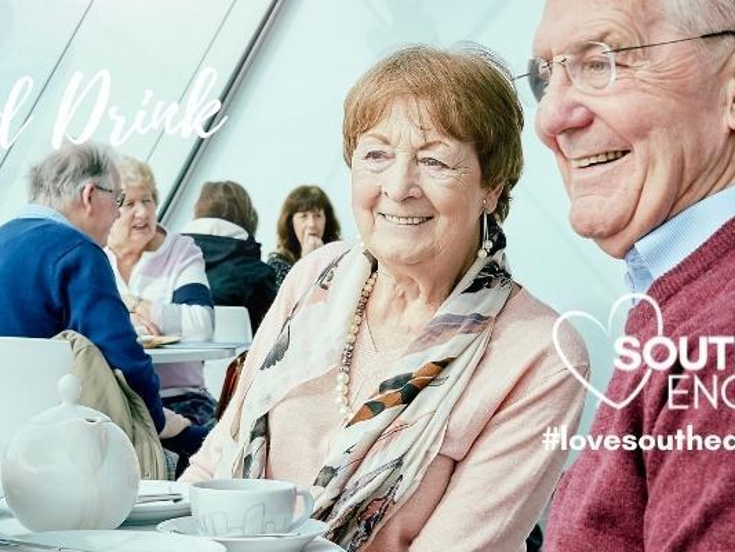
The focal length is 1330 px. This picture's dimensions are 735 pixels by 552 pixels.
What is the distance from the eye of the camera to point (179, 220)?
31.7 feet

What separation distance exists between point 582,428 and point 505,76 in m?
5.14

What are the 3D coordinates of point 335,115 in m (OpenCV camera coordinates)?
(-0.22, -1.10, 9.10)

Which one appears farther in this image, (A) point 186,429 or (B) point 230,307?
(B) point 230,307

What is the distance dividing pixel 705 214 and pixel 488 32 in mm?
7304

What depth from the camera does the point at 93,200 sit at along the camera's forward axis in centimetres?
393

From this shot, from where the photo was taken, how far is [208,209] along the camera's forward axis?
20.6 ft

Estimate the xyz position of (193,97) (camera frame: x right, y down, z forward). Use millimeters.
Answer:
(-1192, -1225, 9055)

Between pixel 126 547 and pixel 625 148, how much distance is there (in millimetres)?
683

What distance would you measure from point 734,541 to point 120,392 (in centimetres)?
245

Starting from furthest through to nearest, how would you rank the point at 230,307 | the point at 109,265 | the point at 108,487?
1. the point at 230,307
2. the point at 109,265
3. the point at 108,487

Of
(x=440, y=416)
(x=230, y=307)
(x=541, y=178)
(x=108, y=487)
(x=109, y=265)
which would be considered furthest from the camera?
(x=541, y=178)

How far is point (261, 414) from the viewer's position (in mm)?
2082

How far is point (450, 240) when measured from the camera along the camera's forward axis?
208 cm

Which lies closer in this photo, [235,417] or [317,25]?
[235,417]

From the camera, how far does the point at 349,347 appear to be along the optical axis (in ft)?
6.99

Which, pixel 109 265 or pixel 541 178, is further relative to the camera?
pixel 541 178

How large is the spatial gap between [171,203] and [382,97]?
7731 mm

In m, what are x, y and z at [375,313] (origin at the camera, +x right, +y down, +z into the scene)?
(0.01, 0.06, 2.18)

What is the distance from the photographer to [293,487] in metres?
1.54

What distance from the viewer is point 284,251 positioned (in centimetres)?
677

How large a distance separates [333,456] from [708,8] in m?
1.01

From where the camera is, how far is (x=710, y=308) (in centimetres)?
103
